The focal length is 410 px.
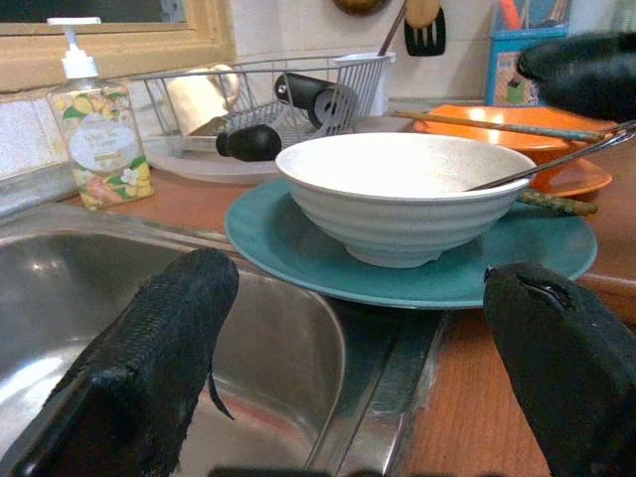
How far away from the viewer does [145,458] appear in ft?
0.209

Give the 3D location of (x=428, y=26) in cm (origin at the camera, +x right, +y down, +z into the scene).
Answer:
(18.7, -37.8, 70.3)

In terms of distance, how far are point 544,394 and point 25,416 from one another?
1.418 ft

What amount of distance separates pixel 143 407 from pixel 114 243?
33.3 centimetres

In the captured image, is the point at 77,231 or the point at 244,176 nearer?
the point at 77,231

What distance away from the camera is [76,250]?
36.7 cm

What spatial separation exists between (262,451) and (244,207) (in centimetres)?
19.0

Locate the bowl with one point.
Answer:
[417, 194]

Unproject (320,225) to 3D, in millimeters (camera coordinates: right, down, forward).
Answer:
(-1, -9, 236)

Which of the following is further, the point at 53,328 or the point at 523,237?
the point at 53,328

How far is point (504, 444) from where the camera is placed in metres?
0.156

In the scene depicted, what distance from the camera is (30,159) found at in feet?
1.481

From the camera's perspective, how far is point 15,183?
431 millimetres

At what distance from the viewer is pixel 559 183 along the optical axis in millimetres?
342

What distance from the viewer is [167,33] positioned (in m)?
0.646

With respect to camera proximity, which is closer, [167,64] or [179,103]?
[179,103]

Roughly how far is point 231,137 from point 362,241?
11.19 inches

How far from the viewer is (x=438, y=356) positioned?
19.8 cm
